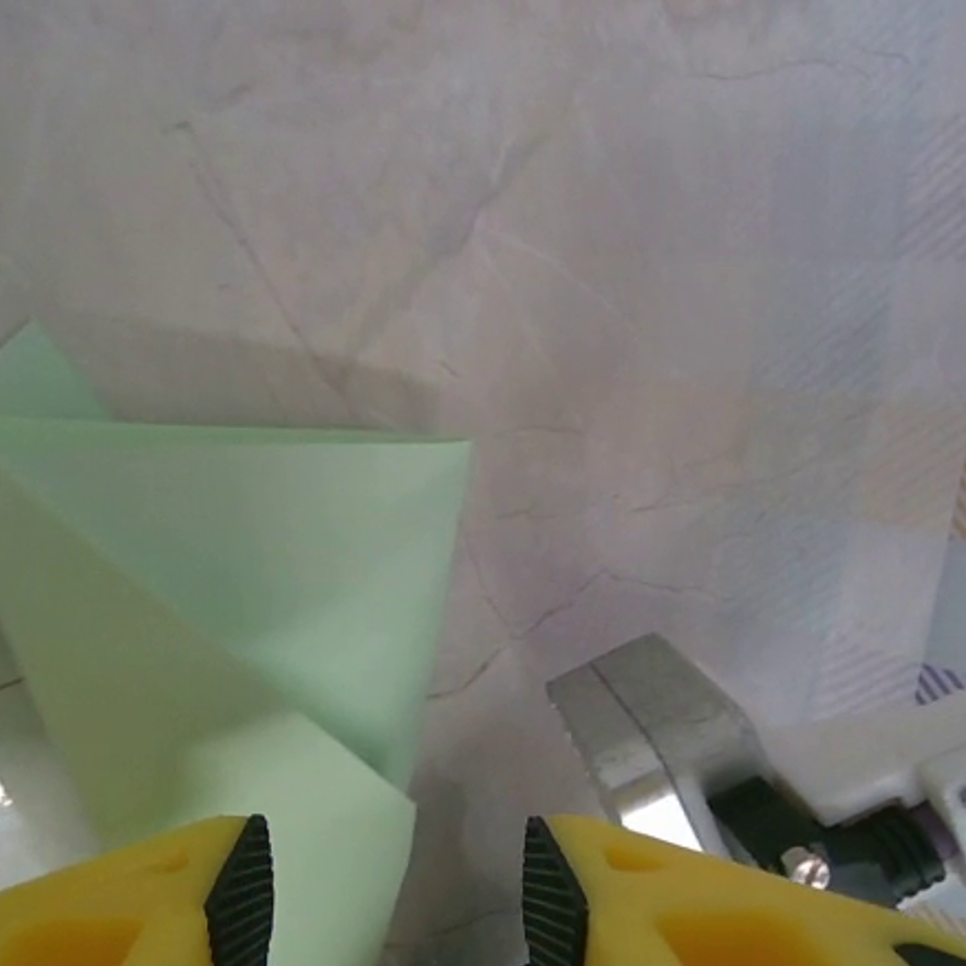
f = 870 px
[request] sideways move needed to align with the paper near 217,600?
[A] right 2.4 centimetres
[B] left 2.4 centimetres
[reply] B
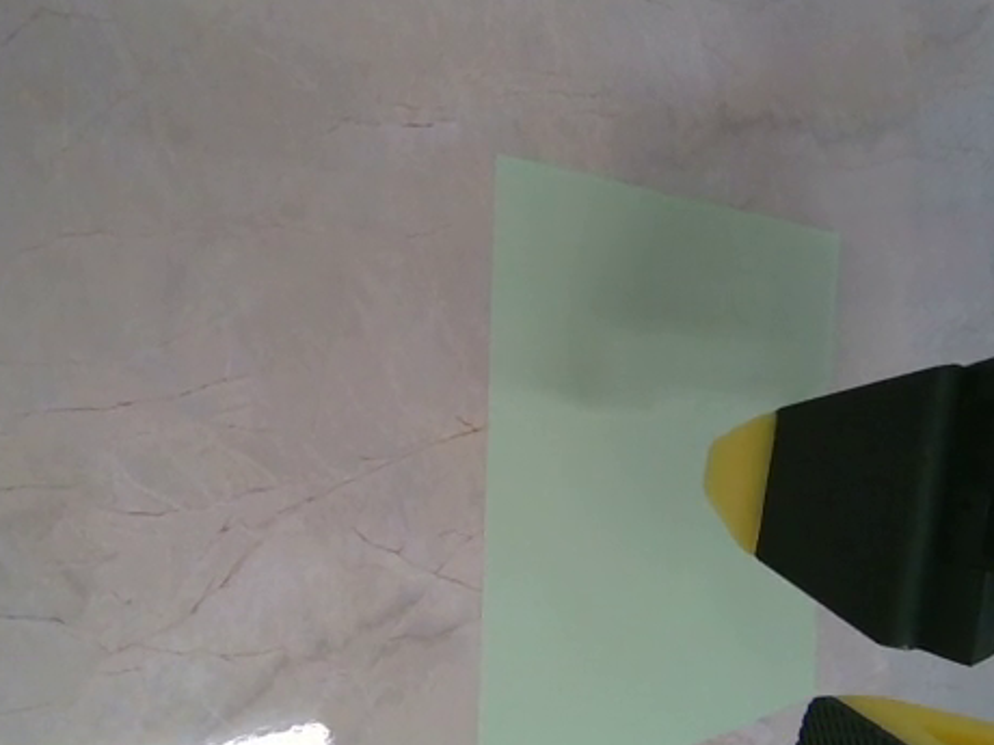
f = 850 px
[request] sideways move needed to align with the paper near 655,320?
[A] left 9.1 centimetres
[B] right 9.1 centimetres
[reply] B
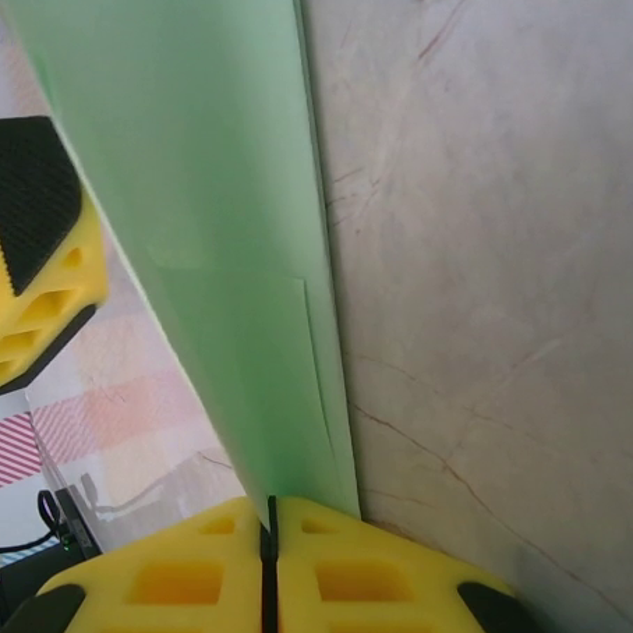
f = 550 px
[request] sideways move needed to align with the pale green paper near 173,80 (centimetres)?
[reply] left 1.4 centimetres
